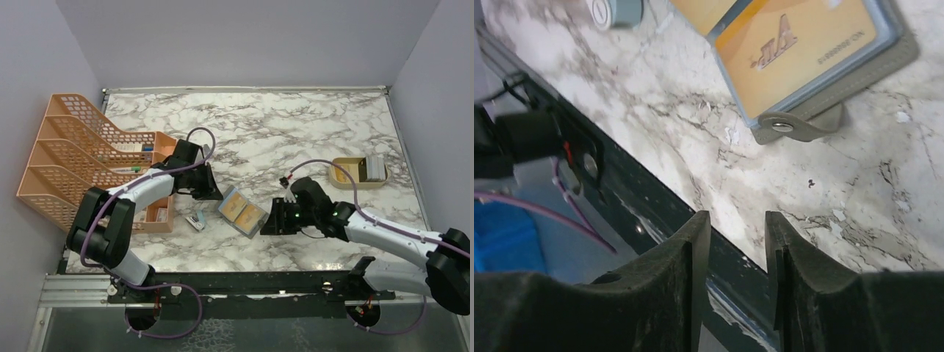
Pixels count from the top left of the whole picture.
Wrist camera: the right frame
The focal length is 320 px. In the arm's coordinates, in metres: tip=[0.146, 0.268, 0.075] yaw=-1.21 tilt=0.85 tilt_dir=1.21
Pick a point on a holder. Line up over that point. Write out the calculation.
Holder: at (872, 70)
Going straight down, the gripper lands at: (809, 179)
Error right in the picture ≈ 0.034 m
Error up in the picture ≈ 0.064 m
Picture right, in the arm's axes = (cos(yaw), sin(yaw)) = (cos(-1.21), sin(-1.21)) = (0.353, -0.936)
Picture up, in the arm's axes = (-sin(yaw), cos(yaw)) = (0.936, 0.353)
Move = error right × picture right + error up × picture up = 0.034 × (0.353, -0.936) + 0.064 × (0.936, 0.353) = (0.072, -0.009) m
Target = tip + move = (0.146, 0.268) + (0.072, -0.009) = (0.218, 0.259) m
Distance to move = √(0.072² + (-0.009)²) = 0.073 m
Lined up before the move (within 0.02 m)? 0.073 ≥ 0.02, so no
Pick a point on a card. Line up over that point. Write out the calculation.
Card: at (800, 44)
Going straight down, the gripper lands at: (809, 179)
Error right in the picture ≈ -0.001 m
Error up in the picture ≈ 0.076 m
Picture right, in the arm's axes = (cos(yaw), sin(yaw)) = (cos(-1.21), sin(-1.21)) = (0.353, -0.936)
Picture up, in the arm's axes = (-sin(yaw), cos(yaw)) = (0.936, 0.353)
Move = error right × picture right + error up × picture up = -0.001 × (0.353, -0.936) + 0.076 × (0.936, 0.353) = (0.071, 0.028) m
Target = tip + move = (0.146, 0.268) + (0.071, 0.028) = (0.217, 0.296) m
Distance to move = √(0.071² + 0.028²) = 0.076 m
Lined up before the move (within 0.02 m)? 0.076 ≥ 0.02, so no
